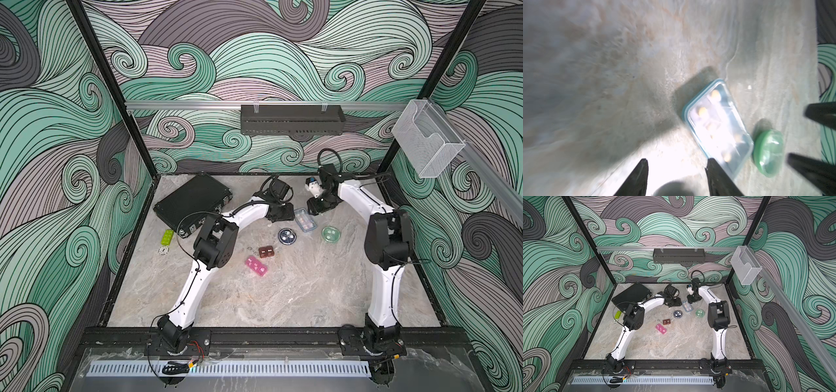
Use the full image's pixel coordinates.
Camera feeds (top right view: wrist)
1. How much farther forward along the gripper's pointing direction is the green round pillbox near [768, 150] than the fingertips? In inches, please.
Approx. 2.7 in.
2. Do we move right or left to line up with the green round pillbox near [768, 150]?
Right, that's it.
